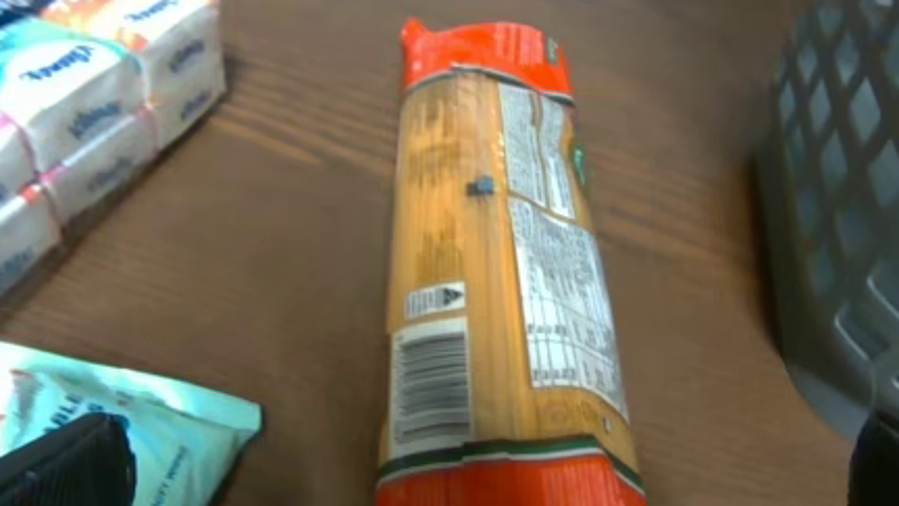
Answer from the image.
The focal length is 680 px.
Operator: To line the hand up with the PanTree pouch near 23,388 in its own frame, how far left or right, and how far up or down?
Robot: left: 10.7 cm, then down: 4.1 cm
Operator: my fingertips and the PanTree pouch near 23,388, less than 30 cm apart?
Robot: yep
